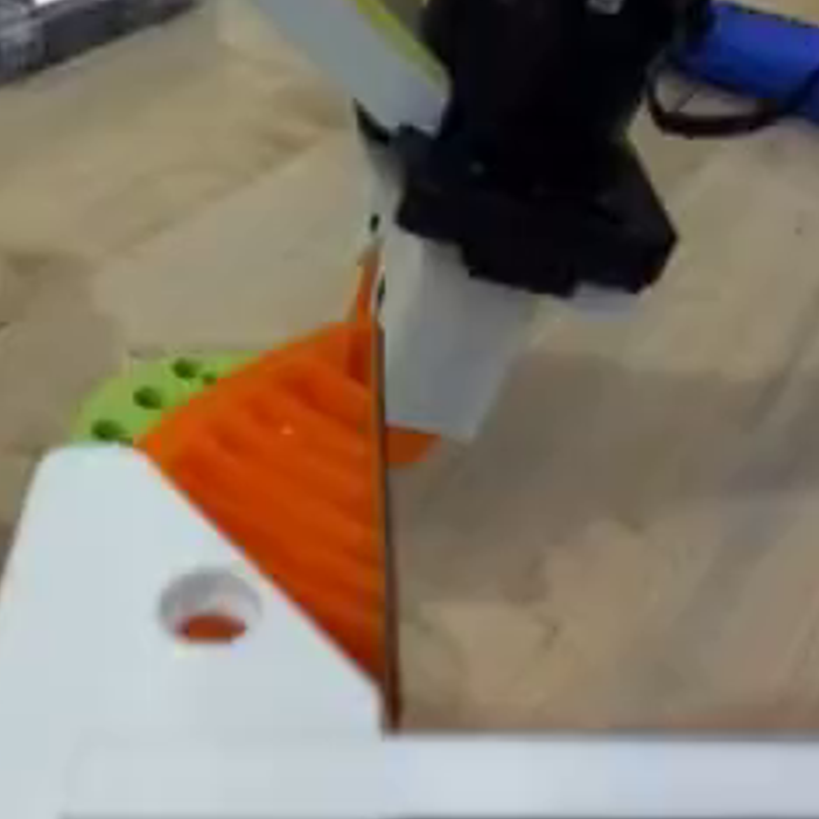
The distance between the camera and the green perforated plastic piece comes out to 38 cm.
